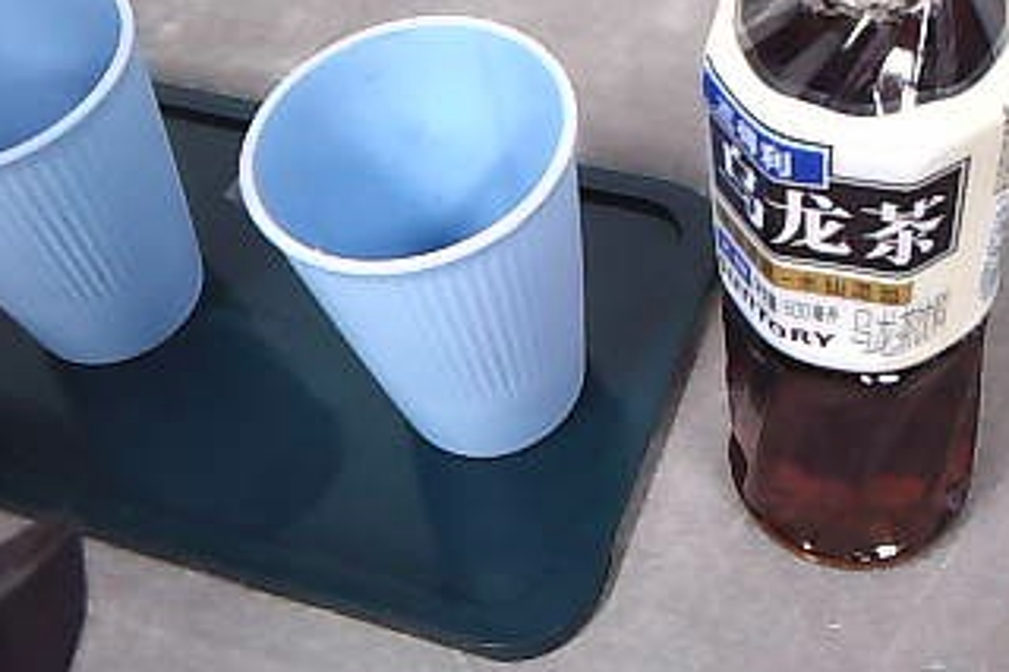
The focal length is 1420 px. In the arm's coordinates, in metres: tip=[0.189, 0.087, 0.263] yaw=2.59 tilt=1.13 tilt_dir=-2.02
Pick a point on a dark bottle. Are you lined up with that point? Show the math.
Dark bottle: pixel (862, 203)
Spot straight below the gripper: below the picture
Offset right in the picture ~ 0.036 m
Offset up in the picture ~ 0.114 m
Picture right, in the arm's axes = (cos(yaw), sin(yaw)) = (cos(2.59), sin(2.59)) = (-0.852, 0.524)
Picture up, in the arm's axes = (-sin(yaw), cos(yaw)) = (-0.524, -0.852)
Move = offset right * picture right + offset up * picture up = 0.036 * (-0.852, 0.524) + 0.114 * (-0.524, -0.852) = (-0.090, -0.078) m
New position = tip + move = (0.189, 0.087) + (-0.090, -0.078) = (0.099, 0.009) m
Distance to move = sqrt((-0.090)**2 + (-0.078)**2) = 0.119 m
Lined up (within 0.02 m)? 0.119 >= 0.02, so no
